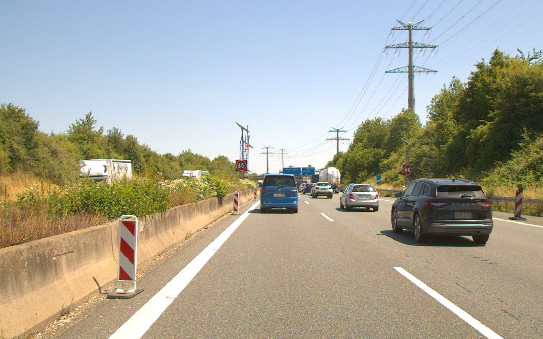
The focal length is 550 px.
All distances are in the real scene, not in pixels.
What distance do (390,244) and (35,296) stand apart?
9.31 meters

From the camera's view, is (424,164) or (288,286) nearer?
(288,286)

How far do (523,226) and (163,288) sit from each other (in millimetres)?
15453

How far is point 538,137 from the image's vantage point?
41.7m

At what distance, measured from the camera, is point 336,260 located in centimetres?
1064

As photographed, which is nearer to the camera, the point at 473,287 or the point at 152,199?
the point at 473,287

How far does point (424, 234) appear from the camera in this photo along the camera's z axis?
13583mm

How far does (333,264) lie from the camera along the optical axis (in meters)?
10.2

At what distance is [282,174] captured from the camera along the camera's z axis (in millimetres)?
26758

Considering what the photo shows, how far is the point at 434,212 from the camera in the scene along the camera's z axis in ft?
43.2

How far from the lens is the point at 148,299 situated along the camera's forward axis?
7.04 meters

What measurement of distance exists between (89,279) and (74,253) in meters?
0.50

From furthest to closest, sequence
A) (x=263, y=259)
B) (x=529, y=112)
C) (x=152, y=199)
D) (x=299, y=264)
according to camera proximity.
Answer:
(x=529, y=112) → (x=152, y=199) → (x=263, y=259) → (x=299, y=264)

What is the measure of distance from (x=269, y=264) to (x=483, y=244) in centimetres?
627

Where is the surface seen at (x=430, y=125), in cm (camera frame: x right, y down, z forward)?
(2121, -555, 7283)

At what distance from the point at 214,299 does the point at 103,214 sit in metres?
3.01

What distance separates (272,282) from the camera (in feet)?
27.1

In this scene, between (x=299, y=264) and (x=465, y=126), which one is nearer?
(x=299, y=264)

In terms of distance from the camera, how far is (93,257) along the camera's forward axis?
7622mm

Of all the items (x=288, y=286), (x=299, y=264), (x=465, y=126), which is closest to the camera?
(x=288, y=286)

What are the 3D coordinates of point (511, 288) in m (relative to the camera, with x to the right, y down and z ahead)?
(3.48, 1.65, 7.79)

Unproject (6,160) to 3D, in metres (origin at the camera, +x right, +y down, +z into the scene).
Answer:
(-26.74, -0.82, 57.14)

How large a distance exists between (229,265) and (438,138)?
190 feet
